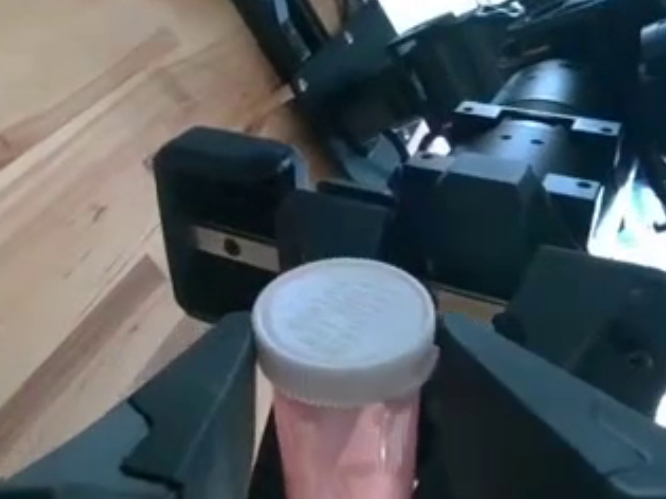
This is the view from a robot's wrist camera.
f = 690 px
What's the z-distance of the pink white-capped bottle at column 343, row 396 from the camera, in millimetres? 99 millimetres
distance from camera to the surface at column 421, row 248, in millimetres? 192 millimetres
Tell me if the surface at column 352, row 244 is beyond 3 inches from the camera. Yes
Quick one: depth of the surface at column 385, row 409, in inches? 4 inches
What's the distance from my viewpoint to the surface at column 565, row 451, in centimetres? 7 centimetres
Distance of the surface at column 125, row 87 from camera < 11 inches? No
